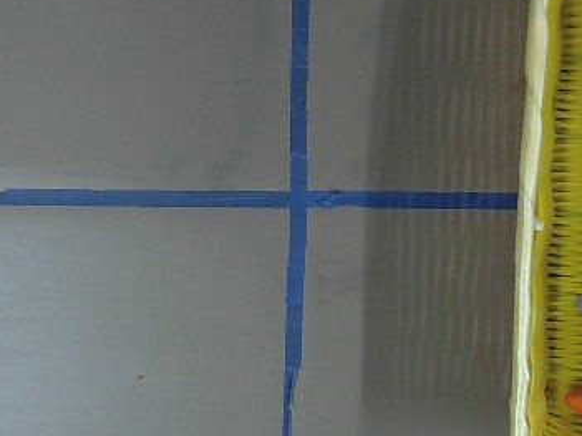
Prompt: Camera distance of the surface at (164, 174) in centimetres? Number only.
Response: 45.3

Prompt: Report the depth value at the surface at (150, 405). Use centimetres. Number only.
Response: 45.9

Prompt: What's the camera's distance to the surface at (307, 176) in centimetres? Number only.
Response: 45.7

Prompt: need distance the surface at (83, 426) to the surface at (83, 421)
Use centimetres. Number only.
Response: 0.3

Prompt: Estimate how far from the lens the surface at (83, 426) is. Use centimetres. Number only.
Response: 45.7

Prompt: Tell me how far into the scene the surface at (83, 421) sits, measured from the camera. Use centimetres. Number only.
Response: 45.7

